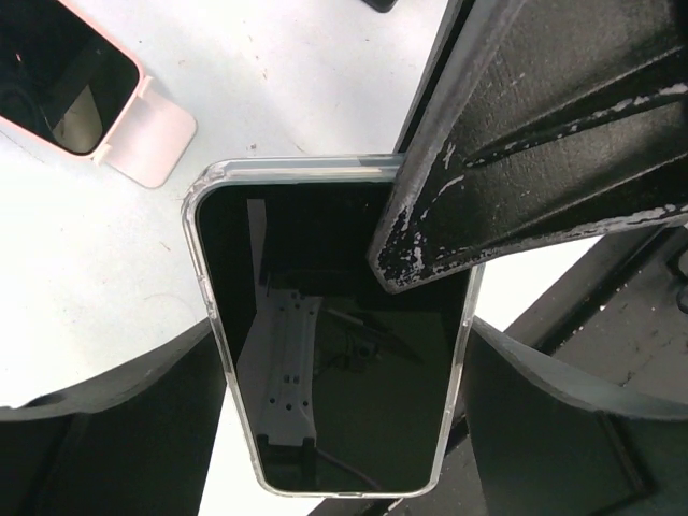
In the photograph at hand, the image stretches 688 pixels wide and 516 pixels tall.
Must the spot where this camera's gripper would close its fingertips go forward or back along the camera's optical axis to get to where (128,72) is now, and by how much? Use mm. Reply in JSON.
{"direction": "forward", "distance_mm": 117}

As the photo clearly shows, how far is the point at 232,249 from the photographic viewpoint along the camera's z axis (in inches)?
4.55

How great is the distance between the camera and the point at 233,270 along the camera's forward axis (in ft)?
0.391

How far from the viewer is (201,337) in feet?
0.394

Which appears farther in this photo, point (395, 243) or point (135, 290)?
point (135, 290)

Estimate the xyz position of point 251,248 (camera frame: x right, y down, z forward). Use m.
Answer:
(-0.027, -0.003, 0.116)

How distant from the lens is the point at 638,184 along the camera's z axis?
84mm

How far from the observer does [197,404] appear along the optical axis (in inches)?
4.49

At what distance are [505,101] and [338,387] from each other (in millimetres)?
103

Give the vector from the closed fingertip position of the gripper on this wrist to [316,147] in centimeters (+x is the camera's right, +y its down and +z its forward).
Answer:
(-2.3, -11.0, 19.2)

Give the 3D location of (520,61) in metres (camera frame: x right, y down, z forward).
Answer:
(0.032, -0.037, 0.077)

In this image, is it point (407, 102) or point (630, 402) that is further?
point (407, 102)

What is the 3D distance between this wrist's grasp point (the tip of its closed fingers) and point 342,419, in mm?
39

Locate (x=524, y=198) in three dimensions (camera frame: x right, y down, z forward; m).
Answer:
(0.038, -0.014, 0.090)

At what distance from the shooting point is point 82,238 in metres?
0.332

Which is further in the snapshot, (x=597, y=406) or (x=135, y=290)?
(x=135, y=290)

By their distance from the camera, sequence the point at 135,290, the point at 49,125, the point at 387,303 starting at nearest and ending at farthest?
the point at 387,303
the point at 49,125
the point at 135,290

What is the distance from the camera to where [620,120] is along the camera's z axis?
0.081m

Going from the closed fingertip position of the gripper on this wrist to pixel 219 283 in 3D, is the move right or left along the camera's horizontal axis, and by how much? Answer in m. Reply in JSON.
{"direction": "left", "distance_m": 0.035}

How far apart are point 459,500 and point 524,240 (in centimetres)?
33.0

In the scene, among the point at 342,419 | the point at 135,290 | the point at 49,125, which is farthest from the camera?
the point at 135,290

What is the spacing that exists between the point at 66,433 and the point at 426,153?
80 millimetres

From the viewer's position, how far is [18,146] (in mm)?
328

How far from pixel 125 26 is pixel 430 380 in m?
0.361

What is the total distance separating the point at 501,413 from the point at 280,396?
0.249 ft

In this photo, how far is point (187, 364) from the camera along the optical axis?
0.352 ft

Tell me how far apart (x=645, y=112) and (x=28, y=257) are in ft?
1.311
